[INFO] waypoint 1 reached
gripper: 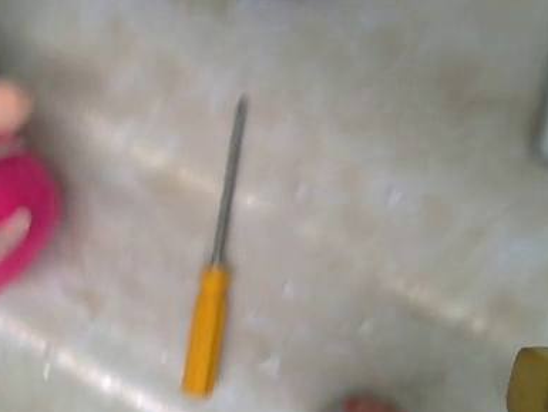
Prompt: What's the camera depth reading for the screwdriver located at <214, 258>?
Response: About 316mm.

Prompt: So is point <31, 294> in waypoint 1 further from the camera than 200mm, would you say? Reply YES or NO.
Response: YES.

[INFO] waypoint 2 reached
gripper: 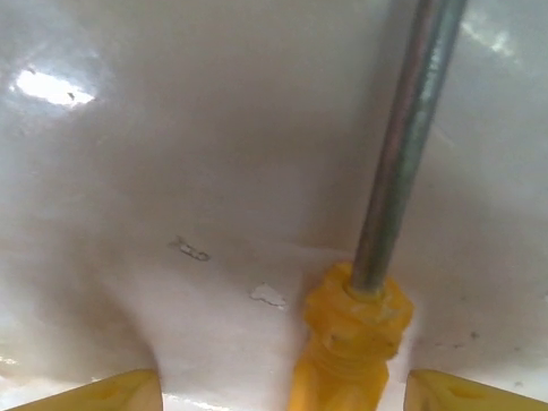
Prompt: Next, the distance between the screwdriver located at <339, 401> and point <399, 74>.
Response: About 56mm.

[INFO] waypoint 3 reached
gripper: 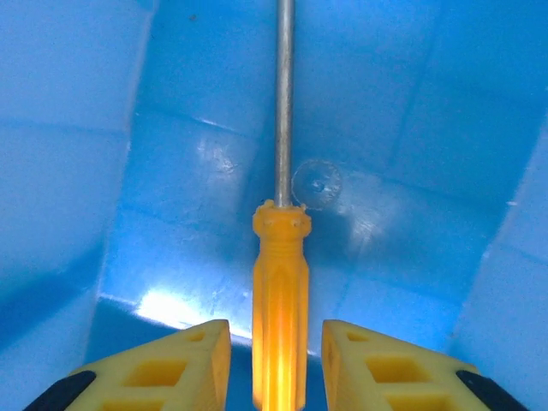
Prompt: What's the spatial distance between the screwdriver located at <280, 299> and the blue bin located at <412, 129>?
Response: About 68mm.

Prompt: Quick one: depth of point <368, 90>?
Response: About 105mm.

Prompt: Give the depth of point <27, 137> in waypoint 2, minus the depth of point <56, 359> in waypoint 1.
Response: -255mm.

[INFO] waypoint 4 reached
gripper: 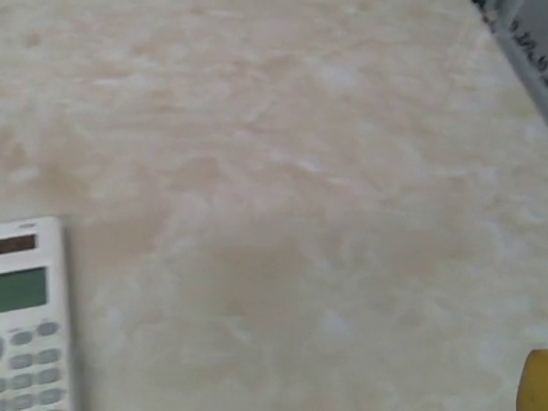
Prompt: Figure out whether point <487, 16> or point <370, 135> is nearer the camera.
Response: Point <370, 135>.

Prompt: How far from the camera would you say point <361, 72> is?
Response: About 430mm.

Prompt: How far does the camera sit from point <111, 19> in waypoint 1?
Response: About 322mm.

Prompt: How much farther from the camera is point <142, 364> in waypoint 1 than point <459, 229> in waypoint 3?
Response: 205mm.

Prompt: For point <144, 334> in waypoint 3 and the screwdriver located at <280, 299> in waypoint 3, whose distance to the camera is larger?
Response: Point <144, 334> in waypoint 3.

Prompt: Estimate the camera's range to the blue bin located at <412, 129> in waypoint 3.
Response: About 107mm.

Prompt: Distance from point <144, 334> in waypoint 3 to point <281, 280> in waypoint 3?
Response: About 60mm.

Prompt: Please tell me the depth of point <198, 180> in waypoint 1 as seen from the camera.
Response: About 320mm.

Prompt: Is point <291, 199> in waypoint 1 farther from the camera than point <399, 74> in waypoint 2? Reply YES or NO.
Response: YES.

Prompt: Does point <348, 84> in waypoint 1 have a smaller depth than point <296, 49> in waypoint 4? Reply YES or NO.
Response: YES.

